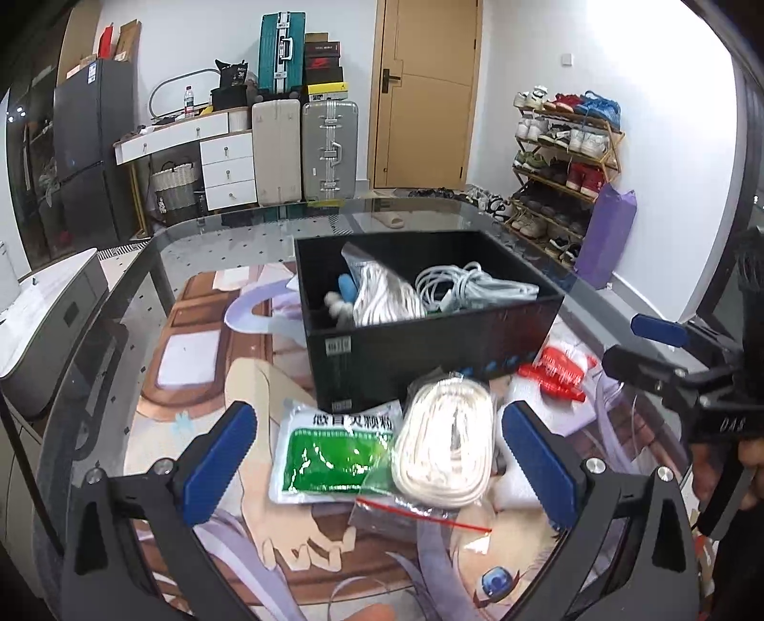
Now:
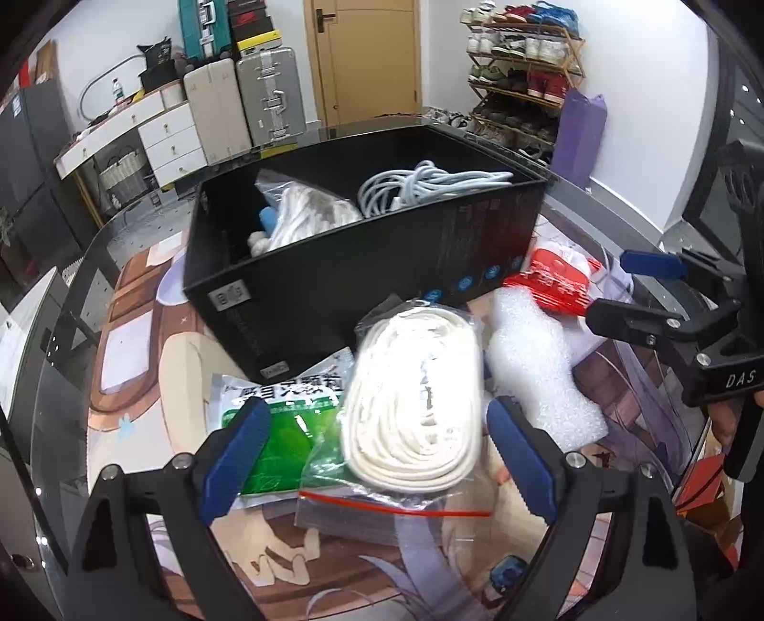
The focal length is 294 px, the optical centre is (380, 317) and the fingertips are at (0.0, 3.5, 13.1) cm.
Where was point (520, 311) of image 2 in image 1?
[528, 391]
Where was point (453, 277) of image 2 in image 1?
[483, 360]
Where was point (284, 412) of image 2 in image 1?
[349, 437]
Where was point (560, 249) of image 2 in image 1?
[566, 348]
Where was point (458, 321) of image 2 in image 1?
[482, 393]
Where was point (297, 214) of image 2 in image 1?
[381, 293]
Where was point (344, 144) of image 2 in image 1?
[414, 237]
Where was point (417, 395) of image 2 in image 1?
[449, 439]
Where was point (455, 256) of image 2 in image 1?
[488, 346]
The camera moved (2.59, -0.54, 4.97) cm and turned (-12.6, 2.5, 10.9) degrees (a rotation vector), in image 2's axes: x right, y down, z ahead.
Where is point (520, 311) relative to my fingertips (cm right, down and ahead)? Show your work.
Match in image 1: (528, 391)
Lens distortion: too large to triangulate
Estimated depth: about 13.6 cm
Right of the camera: about 7.1 cm
Down from the camera: about -0.3 cm
From the fingertips = (right, down, depth) - fingertips = (7.1, -0.3, 13.6) - (0.0, 3.5, 13.1) = (7.1, -3.8, 0.5) cm
Would closing now pinch that exact spot? no
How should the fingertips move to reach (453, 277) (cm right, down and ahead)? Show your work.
Match in image 1: (483, 360)
Lens distortion: too large to triangulate
Estimated depth: about 14.4 cm
Right of the camera = (x - centre x) * depth / focal length = (453 - 380) * 14.4 / 294 = 3.6 cm
Down from the camera = (y - centre y) * depth / focal length = (277 - 317) * 14.4 / 294 = -2.0 cm
From the fingertips = (right, down, depth) - fingertips = (3.6, -2.0, 14.4) - (0.0, 3.5, 13.1) = (3.6, -5.5, 1.3) cm
Would closing now pinch that exact spot? no
